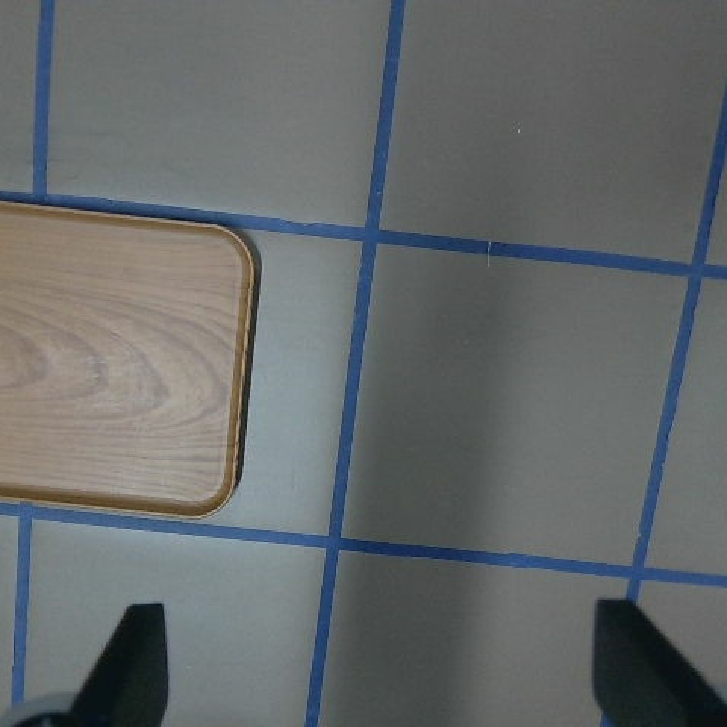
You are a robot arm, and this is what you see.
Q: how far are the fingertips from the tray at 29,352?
About 17 inches
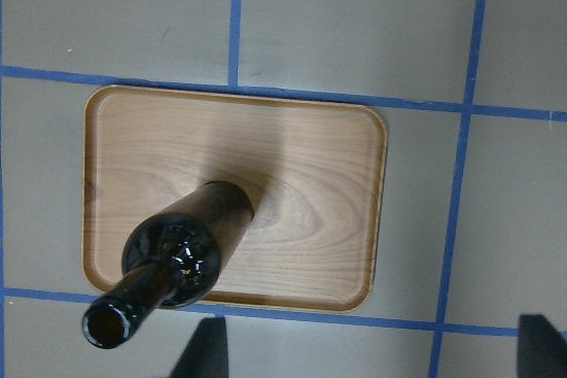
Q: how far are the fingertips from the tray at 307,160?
About 14 inches
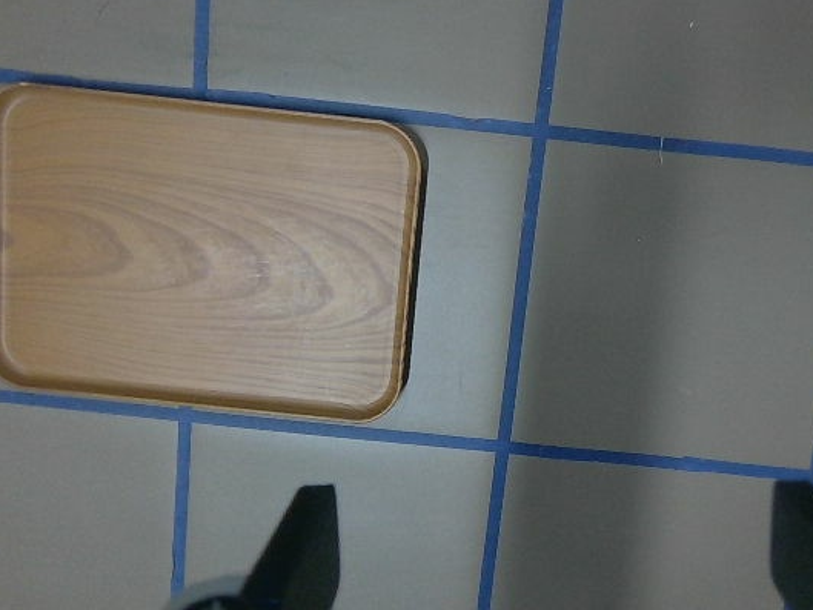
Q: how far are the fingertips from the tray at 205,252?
About 17 inches
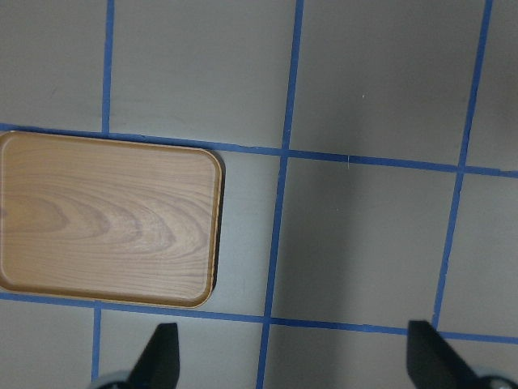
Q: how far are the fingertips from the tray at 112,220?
About 16 inches
